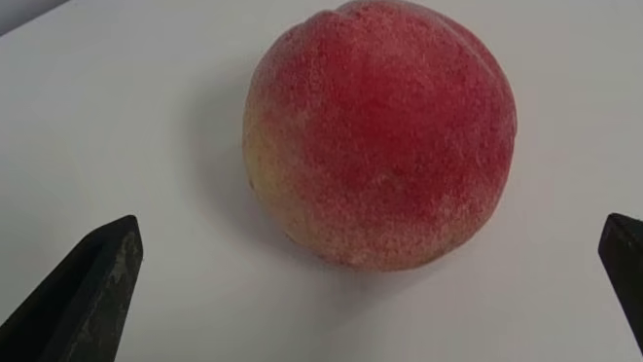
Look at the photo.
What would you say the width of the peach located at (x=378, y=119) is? 73 mm
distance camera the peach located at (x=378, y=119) 149 mm
